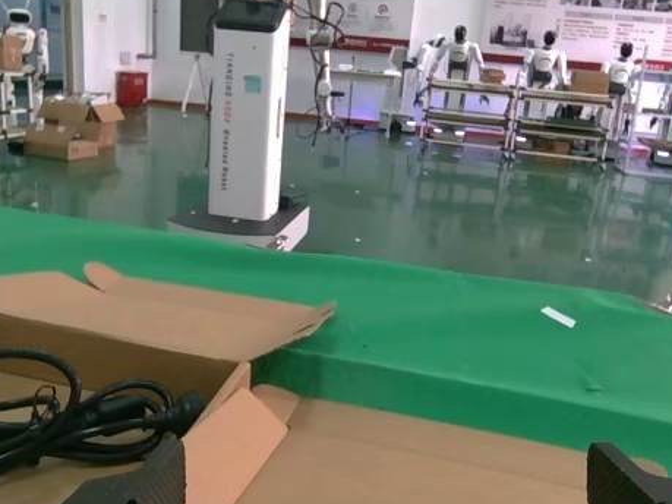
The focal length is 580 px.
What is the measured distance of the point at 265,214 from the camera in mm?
2667

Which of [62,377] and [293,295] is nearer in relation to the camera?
[62,377]

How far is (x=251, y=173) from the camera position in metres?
2.58

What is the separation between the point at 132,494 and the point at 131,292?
562 mm

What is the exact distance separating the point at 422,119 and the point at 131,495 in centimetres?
611.9

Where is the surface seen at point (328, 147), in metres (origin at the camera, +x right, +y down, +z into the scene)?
(-0.072, -1.033, 5.616)

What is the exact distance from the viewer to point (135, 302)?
61.7 centimetres

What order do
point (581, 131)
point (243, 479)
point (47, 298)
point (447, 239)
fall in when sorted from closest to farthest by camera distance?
point (243, 479) < point (47, 298) < point (447, 239) < point (581, 131)

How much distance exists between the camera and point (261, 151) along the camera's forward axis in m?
2.54

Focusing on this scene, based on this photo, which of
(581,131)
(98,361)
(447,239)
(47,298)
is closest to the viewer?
(98,361)

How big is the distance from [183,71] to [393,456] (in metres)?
7.04

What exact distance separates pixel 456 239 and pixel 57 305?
3.08 meters

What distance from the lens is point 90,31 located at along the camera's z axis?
610.8 cm

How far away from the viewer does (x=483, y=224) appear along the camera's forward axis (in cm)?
376.3

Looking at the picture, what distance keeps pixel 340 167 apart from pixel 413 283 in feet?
13.95

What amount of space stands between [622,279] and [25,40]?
4.86 m

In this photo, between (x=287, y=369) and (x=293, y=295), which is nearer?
(x=287, y=369)

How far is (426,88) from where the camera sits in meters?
5.82

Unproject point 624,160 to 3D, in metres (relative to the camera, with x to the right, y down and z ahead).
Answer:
(2.943, -0.933, 5.744)

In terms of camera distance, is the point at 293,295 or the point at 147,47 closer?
the point at 293,295

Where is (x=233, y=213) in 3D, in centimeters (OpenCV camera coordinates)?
(-47.2, -18.1, 265.0)

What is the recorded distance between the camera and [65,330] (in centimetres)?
47.9

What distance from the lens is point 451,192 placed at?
14.573 feet
